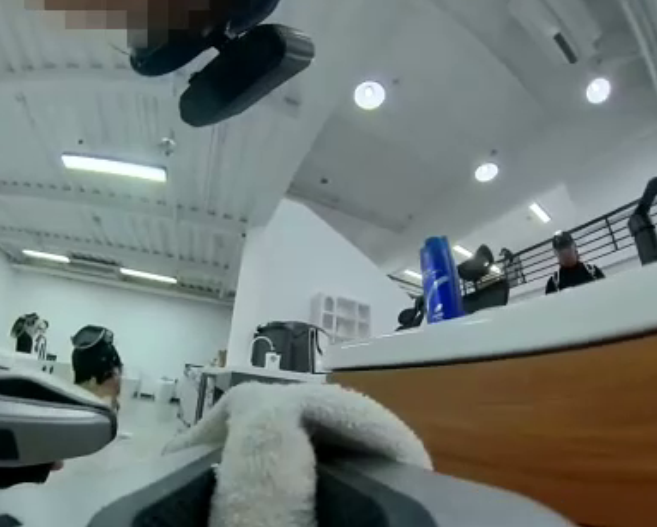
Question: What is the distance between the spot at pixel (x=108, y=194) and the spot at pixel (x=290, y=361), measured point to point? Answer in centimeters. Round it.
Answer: 340cm

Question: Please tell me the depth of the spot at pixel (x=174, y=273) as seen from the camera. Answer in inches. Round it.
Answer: 186in

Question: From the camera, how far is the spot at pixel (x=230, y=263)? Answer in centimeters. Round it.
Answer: 495cm

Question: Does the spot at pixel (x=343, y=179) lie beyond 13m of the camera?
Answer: nope

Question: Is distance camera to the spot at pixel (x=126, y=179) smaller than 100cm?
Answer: nope

